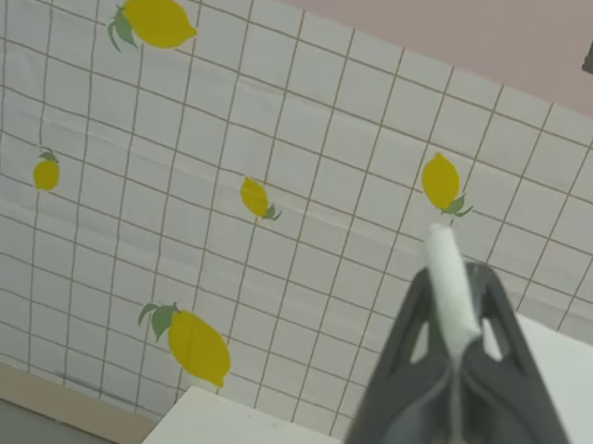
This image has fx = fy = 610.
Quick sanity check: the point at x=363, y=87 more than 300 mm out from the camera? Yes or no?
Yes
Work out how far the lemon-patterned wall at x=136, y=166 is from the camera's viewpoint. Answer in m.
About 0.701 m
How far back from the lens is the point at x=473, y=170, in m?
About 0.580 m
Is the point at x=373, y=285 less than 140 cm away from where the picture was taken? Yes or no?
Yes
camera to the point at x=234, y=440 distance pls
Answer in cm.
About 73.0 cm
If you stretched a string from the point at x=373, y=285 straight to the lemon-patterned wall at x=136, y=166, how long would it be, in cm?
About 28.4 cm
